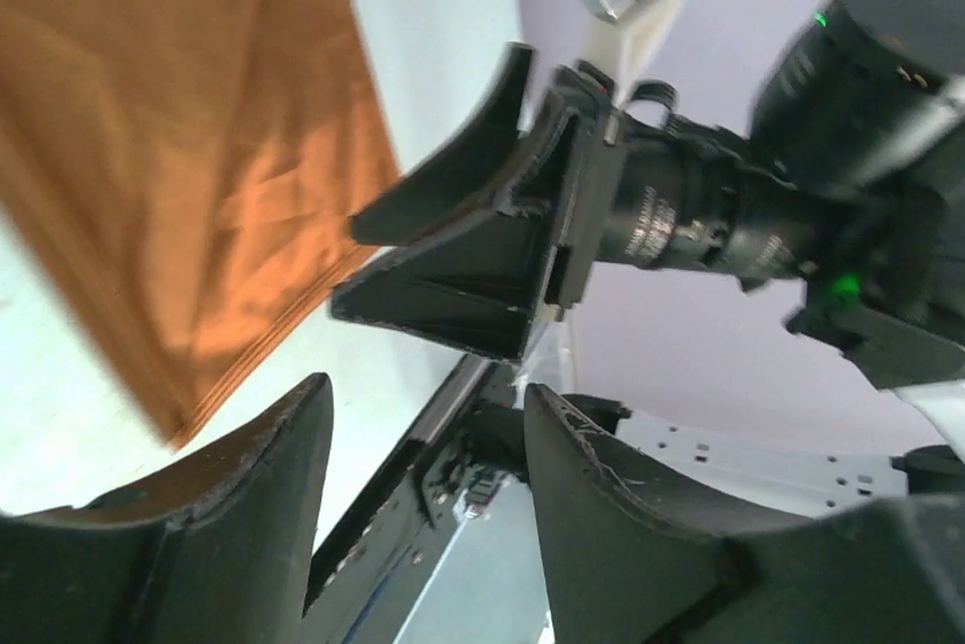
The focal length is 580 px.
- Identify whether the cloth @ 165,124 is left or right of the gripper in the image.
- Left.
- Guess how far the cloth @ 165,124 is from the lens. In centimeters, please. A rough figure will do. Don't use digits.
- Twenty-six centimetres.
